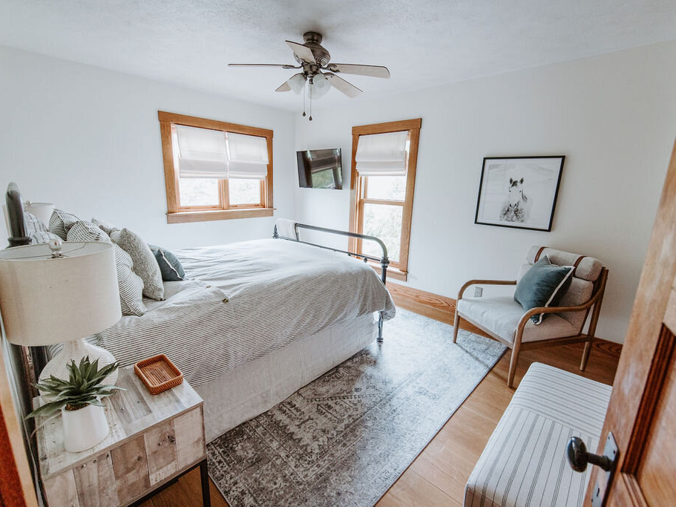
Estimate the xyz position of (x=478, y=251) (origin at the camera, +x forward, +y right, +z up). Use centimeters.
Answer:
(331, 152, 2)

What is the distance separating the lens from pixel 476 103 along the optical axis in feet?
10.3

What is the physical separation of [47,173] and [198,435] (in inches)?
123

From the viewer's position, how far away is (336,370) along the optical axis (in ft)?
7.82

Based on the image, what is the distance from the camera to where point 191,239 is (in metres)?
3.97

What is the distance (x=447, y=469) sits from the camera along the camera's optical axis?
162cm

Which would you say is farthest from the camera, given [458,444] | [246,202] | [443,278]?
[246,202]

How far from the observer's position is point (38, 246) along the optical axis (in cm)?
94

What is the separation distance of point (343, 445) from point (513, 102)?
3.25 meters

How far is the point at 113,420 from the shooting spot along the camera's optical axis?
1.03m

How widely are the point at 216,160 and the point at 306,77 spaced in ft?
7.18

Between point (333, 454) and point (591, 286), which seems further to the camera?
point (591, 286)

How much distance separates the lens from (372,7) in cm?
189

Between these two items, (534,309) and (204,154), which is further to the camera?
(204,154)

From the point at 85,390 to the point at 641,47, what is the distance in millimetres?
3859

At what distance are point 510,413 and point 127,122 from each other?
4.15 metres

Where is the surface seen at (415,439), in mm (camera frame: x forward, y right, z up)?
(1794, 453, -1091)

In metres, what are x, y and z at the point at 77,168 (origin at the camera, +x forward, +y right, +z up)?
(3.01, -2.58, 0.84)

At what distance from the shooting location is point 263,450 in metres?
1.66

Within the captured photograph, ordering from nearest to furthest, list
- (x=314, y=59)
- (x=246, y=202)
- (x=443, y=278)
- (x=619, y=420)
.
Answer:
1. (x=619, y=420)
2. (x=314, y=59)
3. (x=443, y=278)
4. (x=246, y=202)

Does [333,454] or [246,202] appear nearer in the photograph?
[333,454]

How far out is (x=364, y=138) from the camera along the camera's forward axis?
4.07m

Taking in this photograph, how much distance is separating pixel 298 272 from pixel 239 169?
108 inches
